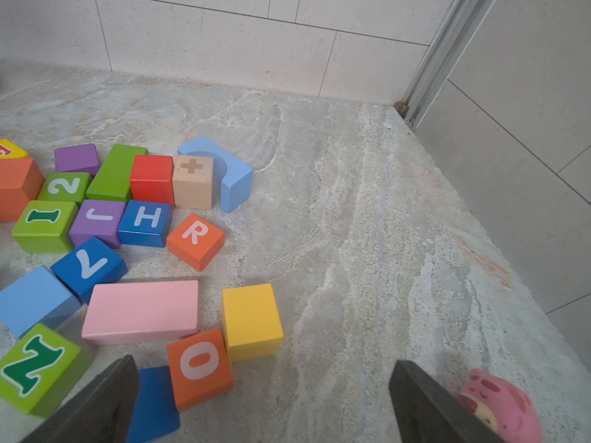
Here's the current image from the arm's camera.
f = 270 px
Prompt: If a banner gradually covered the image from the bottom up, which of the plain pink block at 135,311 or the tan block at 193,170 would be hidden first?
Response: The plain pink block.

Prompt: To stretch a string straight from the camera to one object, which needs the longer string, the tan block at 193,170 or the cube at 34,376?
Response: The tan block.

Prompt: Cutting away the image from the bottom up, is the cube at 34,376 gone before the tan block at 193,170?
Response: Yes.

Prompt: After turning the printed photo 180 degrees, which side of the cube at 34,376 is the plain pink block at 135,311 on, left or right?
Response: Left.

